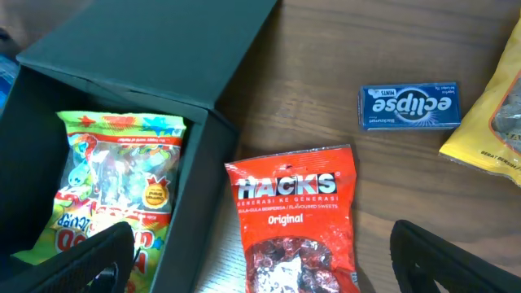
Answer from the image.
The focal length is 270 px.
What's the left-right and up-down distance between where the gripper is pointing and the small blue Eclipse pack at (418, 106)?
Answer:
Right by 134 millimeters and up by 10 millimeters
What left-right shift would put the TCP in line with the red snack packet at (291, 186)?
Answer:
Right by 29 millimeters
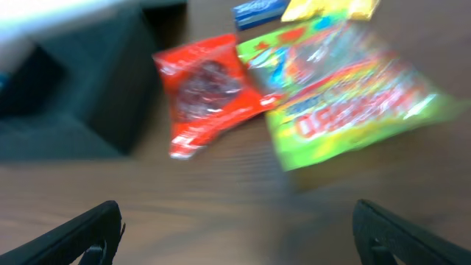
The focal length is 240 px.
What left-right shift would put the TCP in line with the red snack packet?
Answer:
Left by 18 millimeters
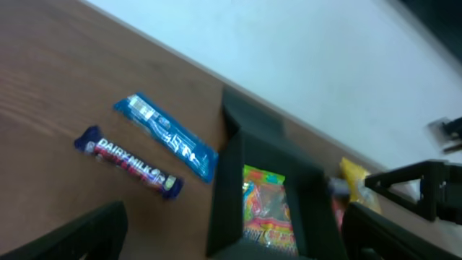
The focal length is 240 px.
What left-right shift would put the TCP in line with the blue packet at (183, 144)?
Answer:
Left by 75 millimeters
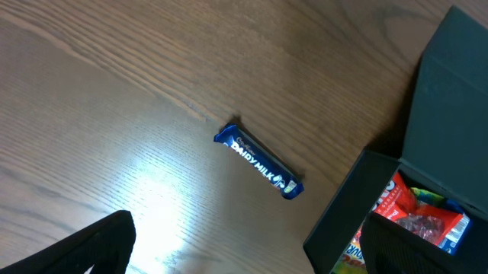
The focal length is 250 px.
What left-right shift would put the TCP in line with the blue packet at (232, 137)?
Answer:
Left by 17 millimeters
